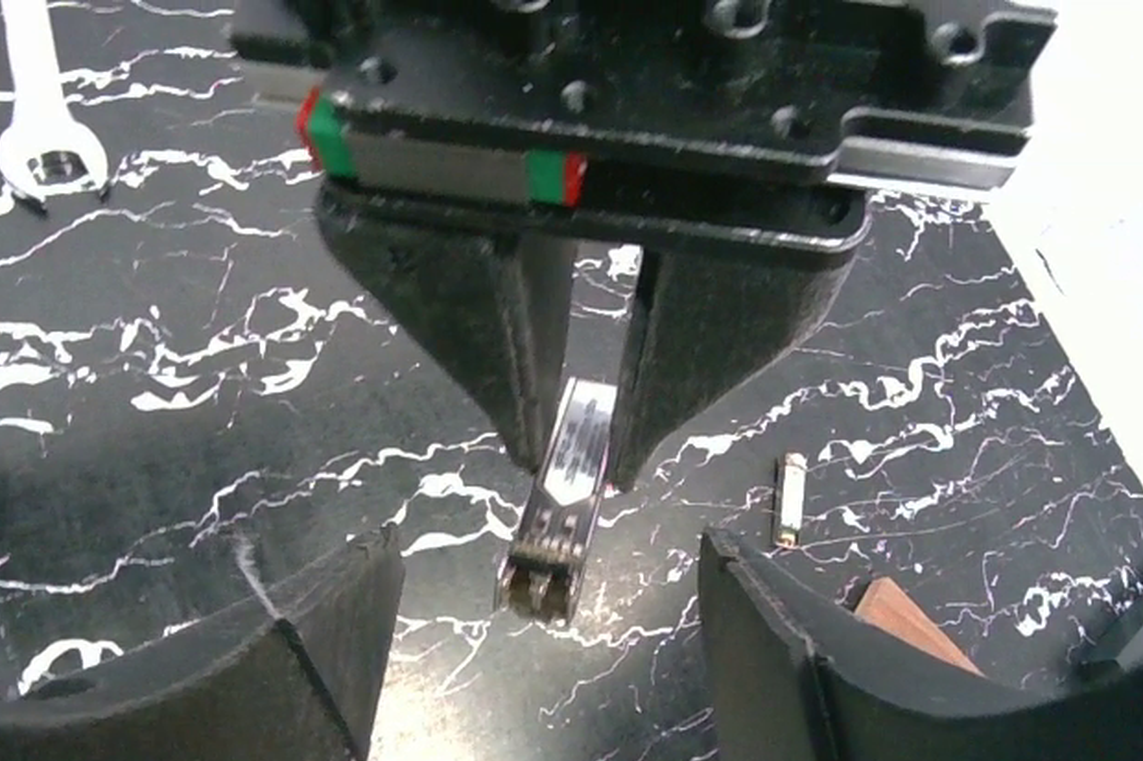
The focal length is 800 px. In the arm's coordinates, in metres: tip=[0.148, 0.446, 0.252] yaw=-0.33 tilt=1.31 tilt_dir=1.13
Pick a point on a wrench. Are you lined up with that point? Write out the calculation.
Wrench: at (48, 155)
Going straight down, the gripper lands at: (543, 544)
Error right in the picture ≈ -0.170 m
Error up in the picture ≈ 0.230 m
Picture right, in the arm's axes = (cos(yaw), sin(yaw)) = (cos(-0.33), sin(-0.33)) = (0.946, -0.324)
Picture up, in the arm's axes = (-sin(yaw), cos(yaw)) = (0.324, 0.946)
Move = error right × picture right + error up × picture up = -0.170 × (0.946, -0.324) + 0.230 × (0.324, 0.946) = (-0.086, 0.273) m
Target = tip + move = (0.148, 0.446) + (-0.086, 0.273) = (0.062, 0.719) m
Distance to move = √((-0.086)² + 0.273²) = 0.286 m
Lined up (within 0.02 m)? 0.286 ≥ 0.02, so no
